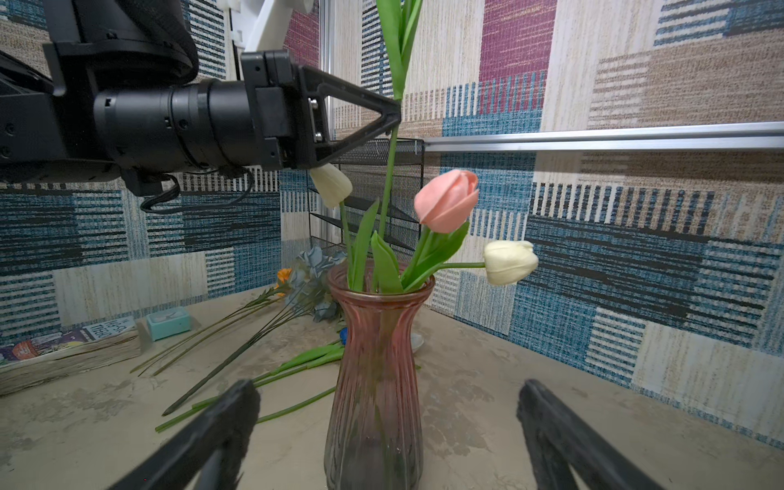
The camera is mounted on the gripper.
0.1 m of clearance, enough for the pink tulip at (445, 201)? Yes.
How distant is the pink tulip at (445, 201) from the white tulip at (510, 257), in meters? Approximately 0.092 m.
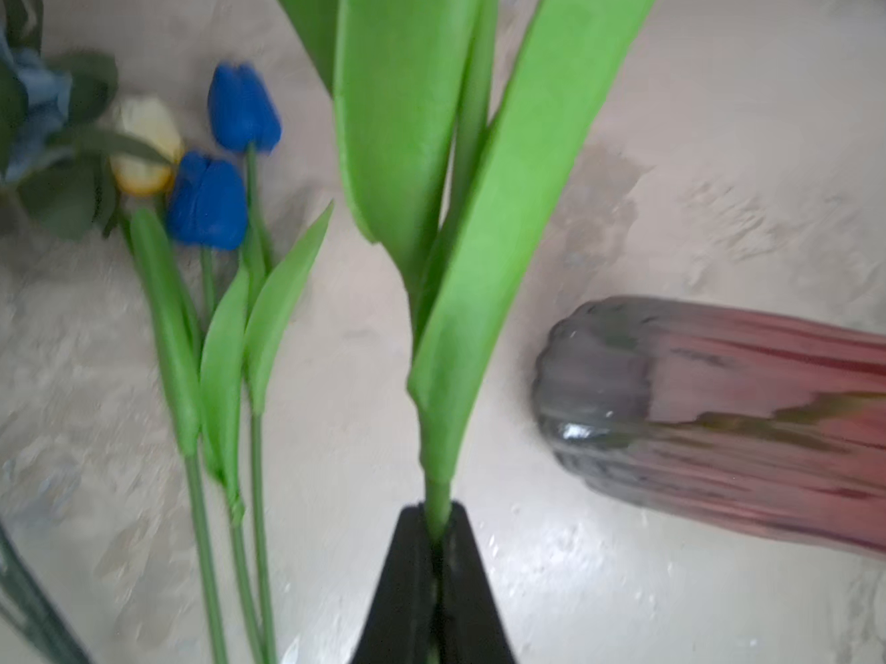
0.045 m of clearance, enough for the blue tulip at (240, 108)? Yes.
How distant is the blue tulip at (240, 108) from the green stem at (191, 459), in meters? Approximately 0.164 m.
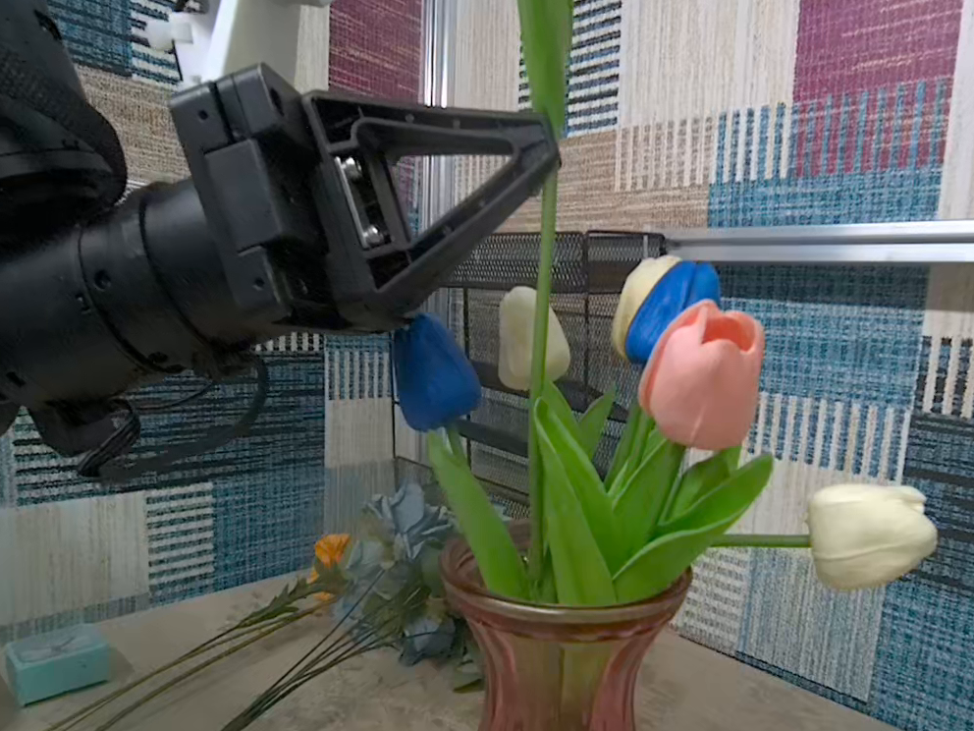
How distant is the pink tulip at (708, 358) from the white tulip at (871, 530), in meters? Approximately 0.097 m.
